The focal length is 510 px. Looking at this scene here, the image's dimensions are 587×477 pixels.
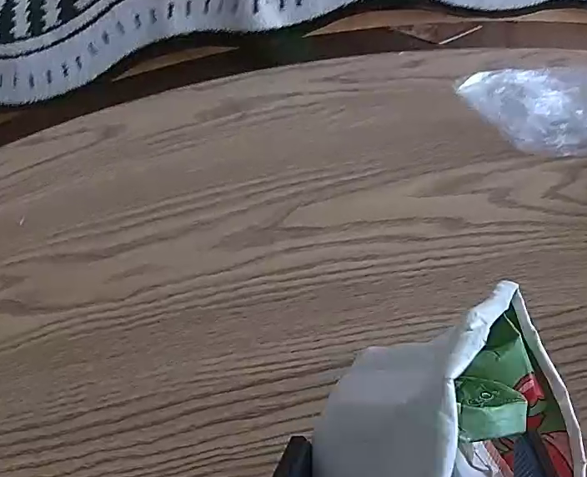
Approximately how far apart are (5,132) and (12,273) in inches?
30.25

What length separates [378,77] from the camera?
0.401 meters

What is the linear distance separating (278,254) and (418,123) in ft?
0.492

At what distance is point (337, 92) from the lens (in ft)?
1.282

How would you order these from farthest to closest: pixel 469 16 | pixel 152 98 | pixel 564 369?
pixel 469 16 > pixel 152 98 > pixel 564 369

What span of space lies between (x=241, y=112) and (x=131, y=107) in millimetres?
110

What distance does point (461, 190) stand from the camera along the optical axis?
0.966 feet

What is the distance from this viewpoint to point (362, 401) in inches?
3.83

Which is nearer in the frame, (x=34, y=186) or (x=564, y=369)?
(x=564, y=369)

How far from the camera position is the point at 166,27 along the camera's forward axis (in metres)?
0.839

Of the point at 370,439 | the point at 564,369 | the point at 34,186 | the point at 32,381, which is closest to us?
the point at 370,439

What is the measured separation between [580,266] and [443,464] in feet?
0.694

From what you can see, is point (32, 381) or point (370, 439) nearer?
point (370, 439)

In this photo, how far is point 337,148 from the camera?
338mm

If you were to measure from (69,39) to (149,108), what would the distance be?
1.811ft

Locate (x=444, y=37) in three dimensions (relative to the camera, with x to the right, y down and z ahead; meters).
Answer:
(0.424, -0.621, 1.430)

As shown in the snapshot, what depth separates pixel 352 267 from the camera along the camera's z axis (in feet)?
0.861

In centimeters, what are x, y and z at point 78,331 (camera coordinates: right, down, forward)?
(-11.8, 4.5, 25.8)

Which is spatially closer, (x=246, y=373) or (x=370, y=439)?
(x=370, y=439)

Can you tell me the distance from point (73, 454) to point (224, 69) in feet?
2.709

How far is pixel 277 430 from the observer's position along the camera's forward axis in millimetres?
204

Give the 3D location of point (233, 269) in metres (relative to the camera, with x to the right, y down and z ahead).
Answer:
(-0.032, 0.016, 0.273)

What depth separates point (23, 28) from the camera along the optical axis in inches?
31.06
